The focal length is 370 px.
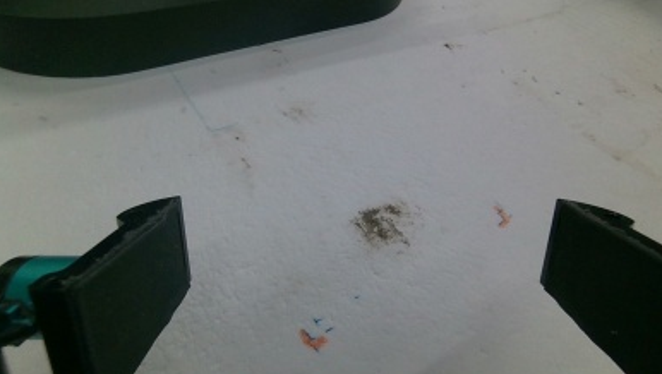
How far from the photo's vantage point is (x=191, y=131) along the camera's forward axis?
0.17m

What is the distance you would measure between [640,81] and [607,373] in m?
0.22

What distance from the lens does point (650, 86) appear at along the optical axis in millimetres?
255

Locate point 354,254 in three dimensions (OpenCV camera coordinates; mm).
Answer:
(9, 26, 141)

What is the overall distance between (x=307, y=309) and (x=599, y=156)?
179 millimetres

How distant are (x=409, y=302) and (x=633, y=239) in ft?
0.25

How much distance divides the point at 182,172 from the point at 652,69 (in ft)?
1.07

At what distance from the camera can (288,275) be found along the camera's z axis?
0.434ft

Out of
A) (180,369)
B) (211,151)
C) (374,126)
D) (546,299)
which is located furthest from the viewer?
(374,126)

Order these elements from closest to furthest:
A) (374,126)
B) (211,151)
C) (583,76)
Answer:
1. (211,151)
2. (374,126)
3. (583,76)

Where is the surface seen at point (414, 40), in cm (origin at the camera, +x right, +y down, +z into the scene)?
(5.6, -9.8, 24.9)

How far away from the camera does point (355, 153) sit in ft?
0.58

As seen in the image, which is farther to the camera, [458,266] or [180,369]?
[458,266]

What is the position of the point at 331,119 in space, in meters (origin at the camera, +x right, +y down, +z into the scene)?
(0.000, -0.034, 0.188)

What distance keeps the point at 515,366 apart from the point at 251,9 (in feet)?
0.67

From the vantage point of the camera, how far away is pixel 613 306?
7.4 cm

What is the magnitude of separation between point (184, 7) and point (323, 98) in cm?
8.1

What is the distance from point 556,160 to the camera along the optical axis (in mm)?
193

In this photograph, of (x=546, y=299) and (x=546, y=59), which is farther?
(x=546, y=59)

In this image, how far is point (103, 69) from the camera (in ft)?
0.60

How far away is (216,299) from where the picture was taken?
12.3cm

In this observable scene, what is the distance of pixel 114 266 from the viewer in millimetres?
61

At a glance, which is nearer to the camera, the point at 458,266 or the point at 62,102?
the point at 458,266
